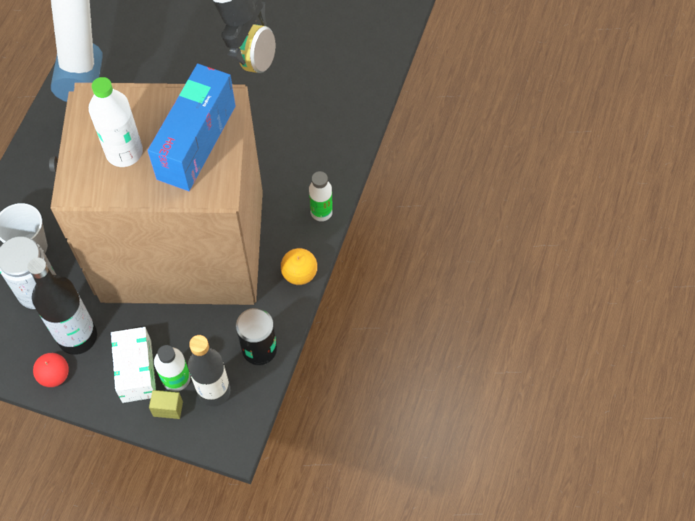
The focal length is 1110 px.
<question>Judge whether the bottle located at (x=114, y=124) lies more than 13ft away from the camera. Reply YES or NO.</question>
<answer>NO.</answer>
<question>Find the distance between the bottle located at (x=114, y=124) and point (x=56, y=140).</question>
<answer>About 2.0ft.</answer>
<question>farther from camera: point (x=43, y=364) than point (x=542, y=352)? Reply YES or NO.</question>
<answer>NO.</answer>
<question>How far does the camera sit from point (x=56, y=140)?</question>
<answer>About 7.6ft.</answer>
<question>I need the actual distance from point (x=205, y=302) to point (x=182, y=409), not the on-screen one.</question>
<answer>About 0.7ft.</answer>
